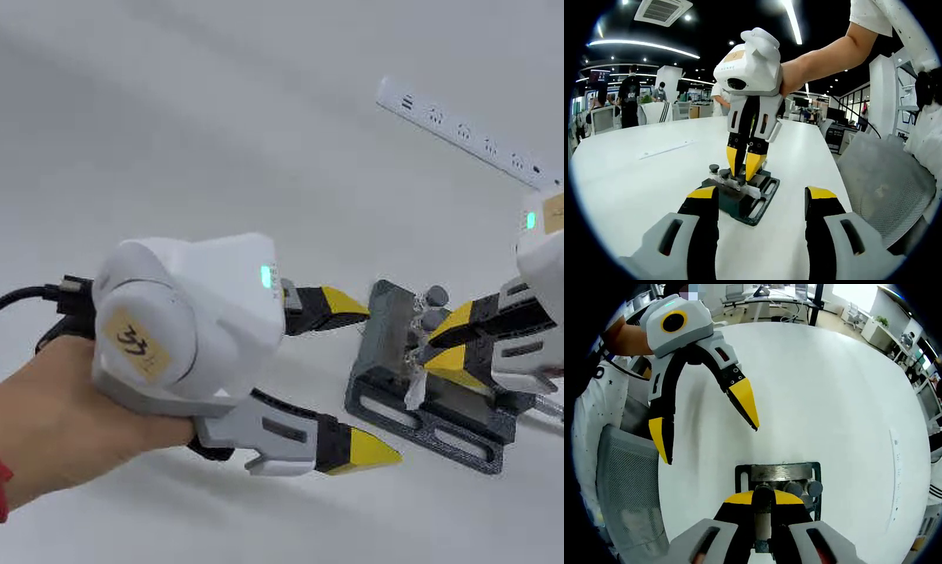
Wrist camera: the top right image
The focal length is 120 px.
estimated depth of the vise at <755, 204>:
21 cm
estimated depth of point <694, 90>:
553 cm
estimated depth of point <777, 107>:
16 cm
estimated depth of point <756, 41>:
10 cm
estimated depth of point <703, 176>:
28 cm
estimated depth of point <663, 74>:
376 cm
